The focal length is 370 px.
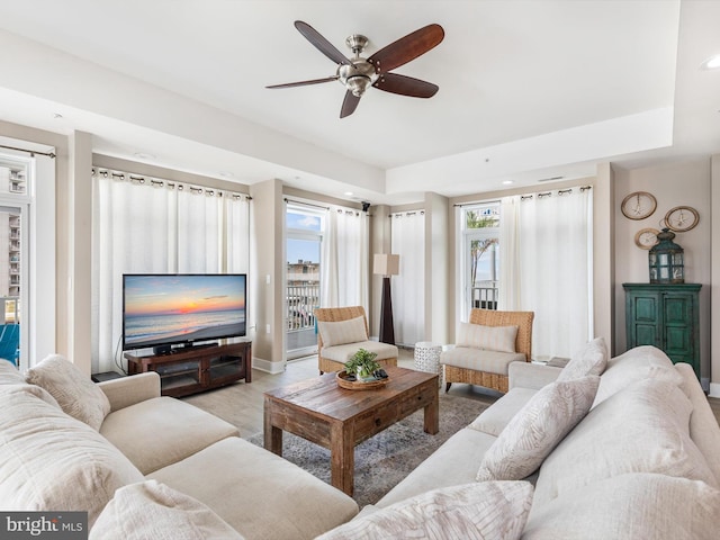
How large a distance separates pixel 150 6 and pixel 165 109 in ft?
3.57

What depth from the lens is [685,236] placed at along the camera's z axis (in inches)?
156

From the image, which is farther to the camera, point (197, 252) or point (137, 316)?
point (197, 252)

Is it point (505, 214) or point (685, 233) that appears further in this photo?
point (505, 214)

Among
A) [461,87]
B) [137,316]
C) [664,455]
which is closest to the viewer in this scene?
[664,455]

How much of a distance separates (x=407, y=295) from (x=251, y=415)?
11.6 feet

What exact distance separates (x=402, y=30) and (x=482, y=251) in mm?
3800

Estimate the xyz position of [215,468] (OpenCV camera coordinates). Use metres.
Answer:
(-0.61, 0.84, 1.56)

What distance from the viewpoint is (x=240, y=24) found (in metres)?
2.29

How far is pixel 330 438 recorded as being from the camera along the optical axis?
2.05 metres

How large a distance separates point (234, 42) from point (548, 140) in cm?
335

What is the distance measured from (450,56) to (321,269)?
363 centimetres

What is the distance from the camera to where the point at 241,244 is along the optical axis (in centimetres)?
486

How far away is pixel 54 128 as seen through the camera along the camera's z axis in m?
3.05

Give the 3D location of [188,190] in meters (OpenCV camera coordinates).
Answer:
(-2.01, -0.93, 4.34)

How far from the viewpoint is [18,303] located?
3.05 m

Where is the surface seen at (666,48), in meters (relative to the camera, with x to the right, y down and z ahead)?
(2.07, -1.49, 2.49)

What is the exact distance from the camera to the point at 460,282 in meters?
5.72

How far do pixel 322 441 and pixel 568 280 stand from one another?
392 cm

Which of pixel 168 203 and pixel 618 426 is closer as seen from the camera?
pixel 618 426

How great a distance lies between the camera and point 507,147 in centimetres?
438

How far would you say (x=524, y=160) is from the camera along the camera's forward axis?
14.0ft

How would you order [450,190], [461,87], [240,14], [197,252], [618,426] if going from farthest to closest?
[450,190] → [197,252] → [461,87] → [240,14] → [618,426]
